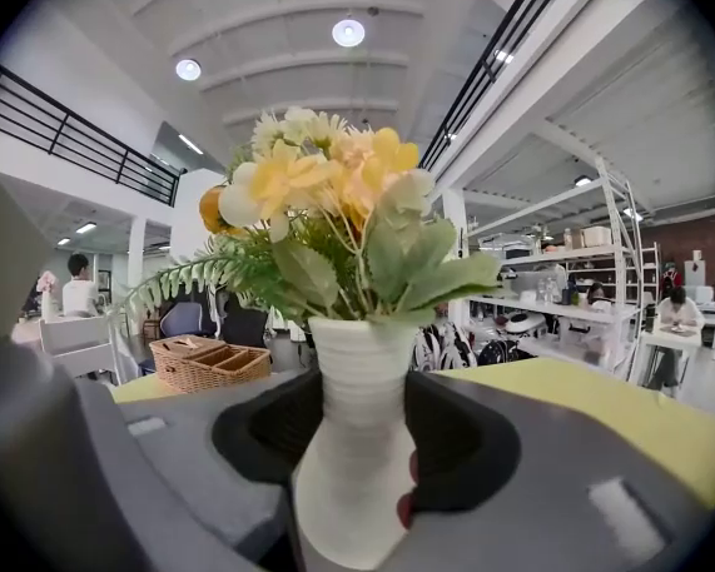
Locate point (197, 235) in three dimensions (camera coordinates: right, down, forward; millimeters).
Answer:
(-3343, -1014, 3196)

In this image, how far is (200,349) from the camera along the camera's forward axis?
373mm

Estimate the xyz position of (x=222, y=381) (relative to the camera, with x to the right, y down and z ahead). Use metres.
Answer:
(-0.268, 0.191, 0.311)

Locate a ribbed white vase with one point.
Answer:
[356,439]

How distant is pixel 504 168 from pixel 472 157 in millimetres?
970

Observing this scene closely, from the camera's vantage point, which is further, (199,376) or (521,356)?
(521,356)

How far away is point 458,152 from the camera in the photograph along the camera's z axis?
1.995 m

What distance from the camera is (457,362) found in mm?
1410

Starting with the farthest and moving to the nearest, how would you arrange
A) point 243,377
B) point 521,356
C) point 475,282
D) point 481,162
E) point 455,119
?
point 455,119, point 481,162, point 521,356, point 243,377, point 475,282

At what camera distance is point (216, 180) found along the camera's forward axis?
124.16 inches

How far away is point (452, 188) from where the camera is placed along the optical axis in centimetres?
249.9

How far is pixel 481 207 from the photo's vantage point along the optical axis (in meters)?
3.270

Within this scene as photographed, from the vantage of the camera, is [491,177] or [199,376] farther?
[491,177]

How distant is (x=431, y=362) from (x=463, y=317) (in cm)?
114.0

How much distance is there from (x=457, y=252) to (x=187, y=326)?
10.358 ft

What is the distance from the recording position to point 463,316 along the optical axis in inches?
98.67

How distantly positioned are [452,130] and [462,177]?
4.340 ft

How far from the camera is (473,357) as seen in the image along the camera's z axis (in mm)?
1428
